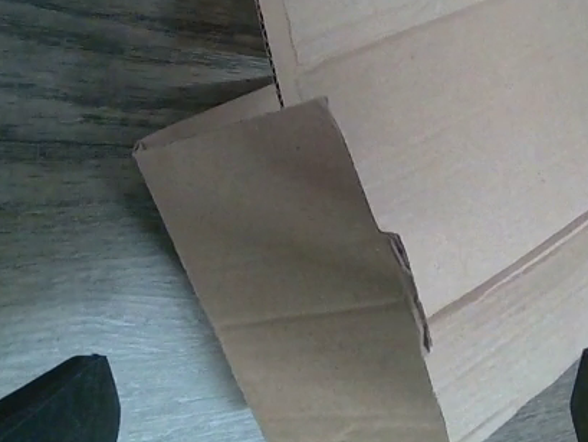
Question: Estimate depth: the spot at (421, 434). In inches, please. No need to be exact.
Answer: 5 in.

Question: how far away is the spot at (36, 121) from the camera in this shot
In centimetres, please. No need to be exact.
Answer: 13 cm.

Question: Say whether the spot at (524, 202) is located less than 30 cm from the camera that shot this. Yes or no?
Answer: Yes.

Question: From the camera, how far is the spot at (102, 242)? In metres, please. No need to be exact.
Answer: 0.14 m.

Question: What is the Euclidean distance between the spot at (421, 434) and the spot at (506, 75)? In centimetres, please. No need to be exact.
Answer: 13 cm.

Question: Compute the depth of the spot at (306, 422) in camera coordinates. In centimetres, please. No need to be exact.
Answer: 14 cm.

